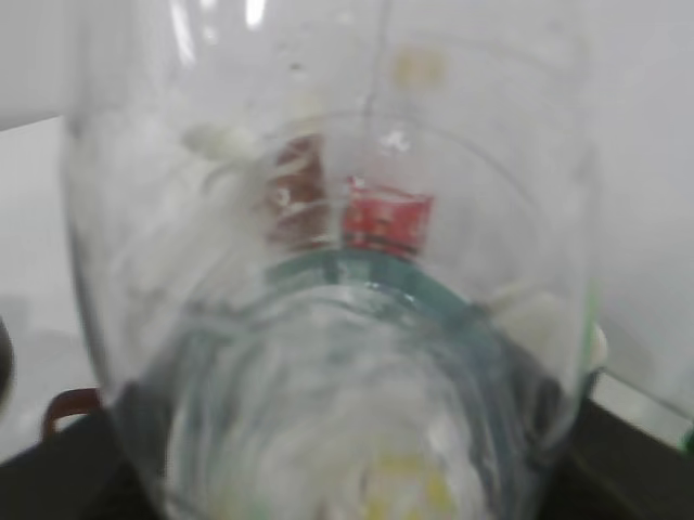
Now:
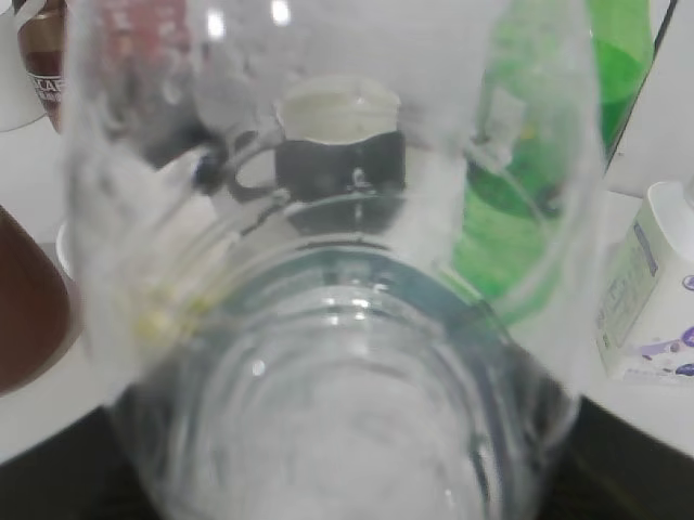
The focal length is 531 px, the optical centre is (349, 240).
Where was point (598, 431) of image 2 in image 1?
on the gripper
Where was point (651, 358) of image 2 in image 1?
out of view
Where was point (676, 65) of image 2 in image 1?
out of view
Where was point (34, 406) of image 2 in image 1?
out of view
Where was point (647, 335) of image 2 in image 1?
out of view
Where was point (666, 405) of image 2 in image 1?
out of view
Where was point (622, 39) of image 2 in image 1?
out of view
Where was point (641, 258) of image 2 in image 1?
out of view
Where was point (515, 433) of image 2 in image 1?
on the gripper
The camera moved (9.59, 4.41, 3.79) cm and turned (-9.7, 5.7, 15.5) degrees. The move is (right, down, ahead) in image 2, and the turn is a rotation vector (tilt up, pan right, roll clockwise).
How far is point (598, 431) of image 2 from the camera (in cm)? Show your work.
Same point in image 1: it moves with the camera, so can't triangulate
Estimated depth ~ 7.3 cm
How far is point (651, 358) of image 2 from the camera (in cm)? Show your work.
Same point in image 1: out of view, so can't triangulate
Estimated depth ~ 25.8 cm
